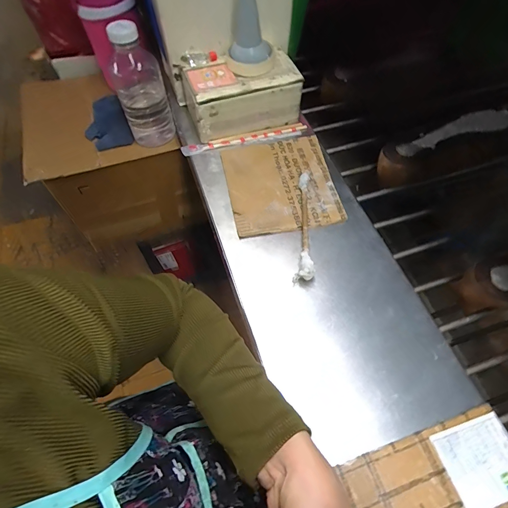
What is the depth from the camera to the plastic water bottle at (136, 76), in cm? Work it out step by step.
Edges: (121, 19), (155, 147)
Physical size across the line of sight ≈ 25.8 cm
Apparent size = √((155 - 121)² + (147 - 19)²) = 132 px
Focal length ≈ 340 px
Depth = focal length · physical size / apparent size = 340 · 25.8 / 132 = 66.5 cm
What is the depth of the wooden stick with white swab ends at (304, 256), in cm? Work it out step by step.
Edges: (308, 172), (302, 282)
Physical size across the line of sight ≈ 16.6 cm
Apparent size = √((308 - 302)² + (282 - 172)²) = 110 px
Depth = focal length · physical size / apparent size = 340 · 16.6 / 110 = 51.3 cm
